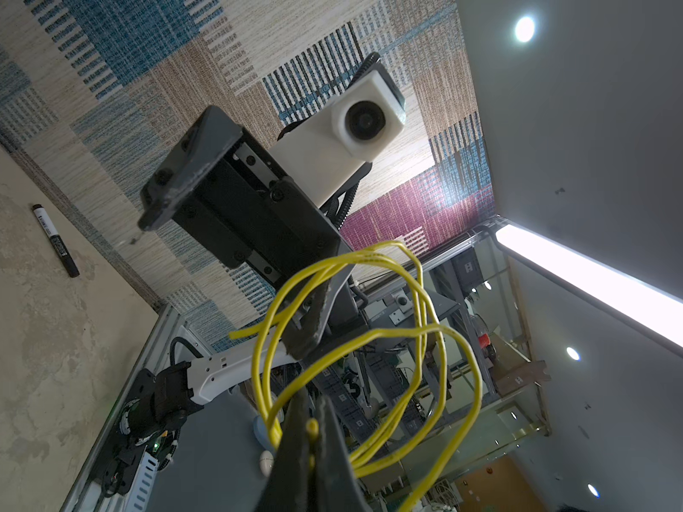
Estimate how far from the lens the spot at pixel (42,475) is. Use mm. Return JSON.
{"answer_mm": 349}
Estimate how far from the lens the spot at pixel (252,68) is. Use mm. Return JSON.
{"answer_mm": 579}
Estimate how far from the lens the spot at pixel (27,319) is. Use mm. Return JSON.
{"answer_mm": 407}
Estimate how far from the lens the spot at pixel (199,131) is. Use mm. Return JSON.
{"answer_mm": 130}
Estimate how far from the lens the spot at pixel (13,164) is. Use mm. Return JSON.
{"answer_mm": 490}
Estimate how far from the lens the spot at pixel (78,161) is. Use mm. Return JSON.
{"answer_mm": 573}
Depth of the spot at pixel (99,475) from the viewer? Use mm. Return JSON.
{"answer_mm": 409}
